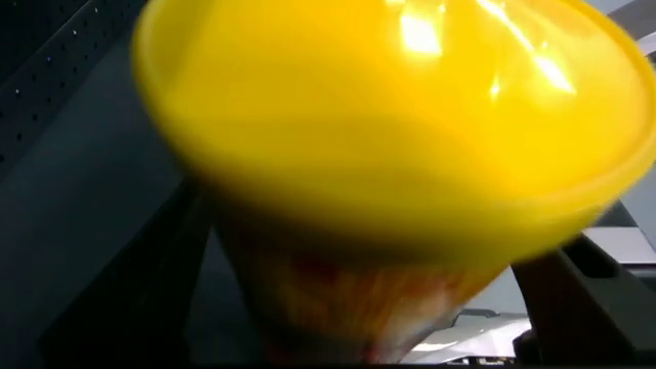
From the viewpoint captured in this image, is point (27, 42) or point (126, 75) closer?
point (27, 42)

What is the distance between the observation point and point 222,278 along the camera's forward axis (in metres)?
0.234

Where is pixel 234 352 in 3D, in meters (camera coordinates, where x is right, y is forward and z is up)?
(-0.056, 0.206, -0.097)

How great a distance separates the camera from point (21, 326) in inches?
8.18

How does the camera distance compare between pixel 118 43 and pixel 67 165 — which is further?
pixel 118 43

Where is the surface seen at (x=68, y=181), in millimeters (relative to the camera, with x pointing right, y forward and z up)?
(-213, 278, 9)

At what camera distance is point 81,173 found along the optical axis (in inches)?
11.20

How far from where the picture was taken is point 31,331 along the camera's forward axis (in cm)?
20.7

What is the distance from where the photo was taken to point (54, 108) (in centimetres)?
33.0

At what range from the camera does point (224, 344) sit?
0.682ft

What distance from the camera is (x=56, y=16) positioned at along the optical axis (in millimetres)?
337

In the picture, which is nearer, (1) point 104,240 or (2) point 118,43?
(1) point 104,240

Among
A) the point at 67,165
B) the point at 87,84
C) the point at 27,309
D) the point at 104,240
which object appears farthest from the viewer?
the point at 87,84

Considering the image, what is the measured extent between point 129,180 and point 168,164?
0.033 meters

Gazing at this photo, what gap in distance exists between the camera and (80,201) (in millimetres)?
266

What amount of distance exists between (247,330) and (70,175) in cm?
20.5

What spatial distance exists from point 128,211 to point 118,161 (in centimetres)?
6.0

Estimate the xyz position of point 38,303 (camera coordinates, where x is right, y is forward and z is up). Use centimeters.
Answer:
(-18.4, 21.7, -7.1)

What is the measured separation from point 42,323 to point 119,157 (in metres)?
0.143

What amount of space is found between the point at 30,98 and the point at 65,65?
0.207ft

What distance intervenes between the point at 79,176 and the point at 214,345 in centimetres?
19.1

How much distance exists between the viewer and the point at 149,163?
0.295 meters

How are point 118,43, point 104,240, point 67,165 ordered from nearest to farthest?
1. point 104,240
2. point 67,165
3. point 118,43
